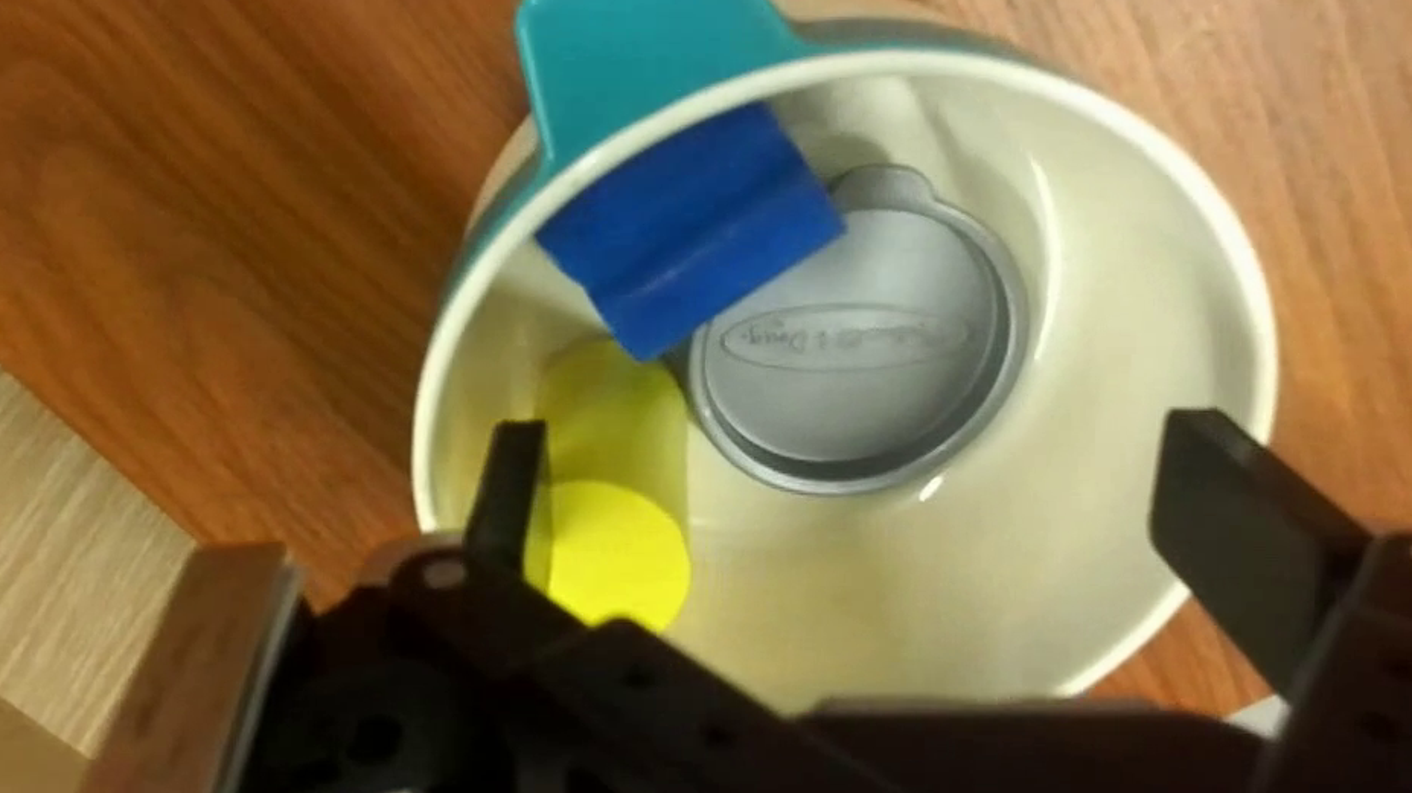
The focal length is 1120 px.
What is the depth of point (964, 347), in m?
0.202
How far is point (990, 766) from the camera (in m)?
0.089
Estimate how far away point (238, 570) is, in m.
0.112
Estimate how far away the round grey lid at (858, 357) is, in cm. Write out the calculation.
Real size ≈ 6.2 cm
Edges: (751, 474), (981, 226)
Apparent size = √((981 - 751)² + (474 - 226)²) = 338 px
Depth = focal length · real size / apparent size = 1120 · 6.2 / 338 = 20.5 cm
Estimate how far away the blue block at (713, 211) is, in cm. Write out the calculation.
Real size ≈ 3.6 cm
Edges: (587, 295), (799, 154)
Apparent size = √((799 - 587)² + (295 - 154)²) = 255 px
Depth = focal length · real size / apparent size = 1120 · 3.6 / 255 = 15.8 cm
